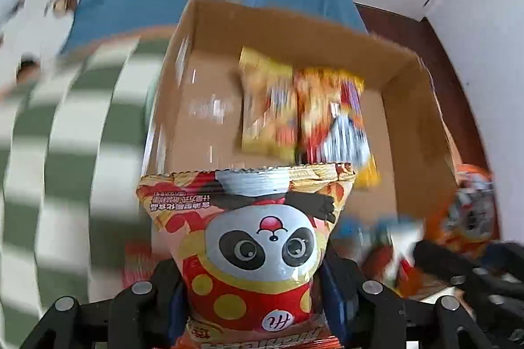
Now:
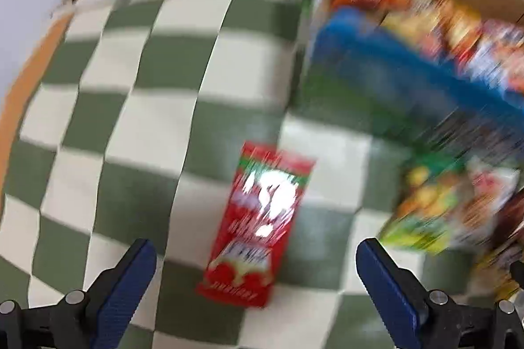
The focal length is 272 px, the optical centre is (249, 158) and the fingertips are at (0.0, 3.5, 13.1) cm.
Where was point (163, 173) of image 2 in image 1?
[77, 269]
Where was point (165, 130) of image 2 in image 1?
[72, 237]
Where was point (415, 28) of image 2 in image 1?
[273, 129]
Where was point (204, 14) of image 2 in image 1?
[86, 128]
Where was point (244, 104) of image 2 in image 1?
[123, 213]
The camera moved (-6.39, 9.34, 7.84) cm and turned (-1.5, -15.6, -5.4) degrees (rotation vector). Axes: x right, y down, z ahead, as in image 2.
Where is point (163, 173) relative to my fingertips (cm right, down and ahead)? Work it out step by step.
In image 1: (77, 269)
Lens distortion: too large to triangulate
Depth by eye ≈ 21.8 cm
Right of the camera ≈ -7.1 cm
Down from the camera ≈ 1.3 cm
Offset = (right, down, depth) - fingertips = (-7.1, 1.3, 21.8) - (0.0, 3.5, 13.1) = (-7.1, -2.2, 8.7) cm
Between the fingers? no
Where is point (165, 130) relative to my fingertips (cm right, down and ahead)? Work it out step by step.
In image 1: (72, 237)
Lens distortion: too large to triangulate
Depth by eye ≈ 22.7 cm
Right of the camera ≈ -7.2 cm
Down from the camera ≈ -2.4 cm
Offset = (right, down, depth) - fingertips = (-7.2, -2.4, 22.7) - (0.0, 3.5, 13.1) = (-7.2, -5.9, 9.6) cm
Between the fingers? no
